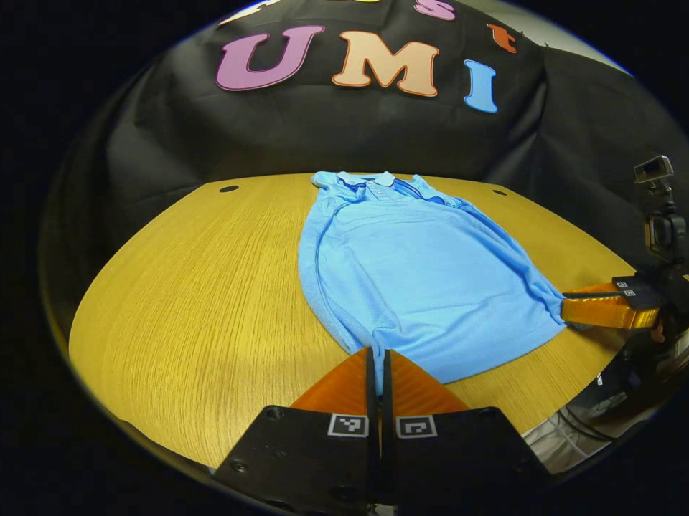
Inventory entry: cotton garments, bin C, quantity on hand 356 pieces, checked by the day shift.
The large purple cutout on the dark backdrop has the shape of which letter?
The letter U
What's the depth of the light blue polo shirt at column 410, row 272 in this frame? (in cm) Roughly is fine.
Its depth is about 22 cm.
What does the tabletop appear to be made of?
Light-coloured wood
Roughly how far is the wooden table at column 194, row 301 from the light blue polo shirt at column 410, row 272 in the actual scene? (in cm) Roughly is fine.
I get 21 cm.
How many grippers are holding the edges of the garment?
Two grippers are holding it.
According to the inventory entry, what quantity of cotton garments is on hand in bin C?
356 pieces
